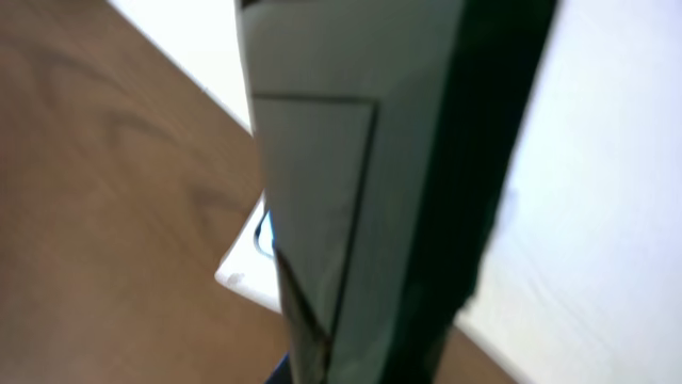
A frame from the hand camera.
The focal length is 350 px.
**Where along the depth axis is pixel column 95, row 63, counting from the camera? No need to be exact.**
36 cm

**How far back from the lens is pixel column 43, row 303? No need to be exact.**
27 cm

**Depth estimate for pixel column 212, row 242, please. No need to be exact.**
36 cm

**what depth is pixel column 199, row 141 at
No need to be exact.**
39 cm

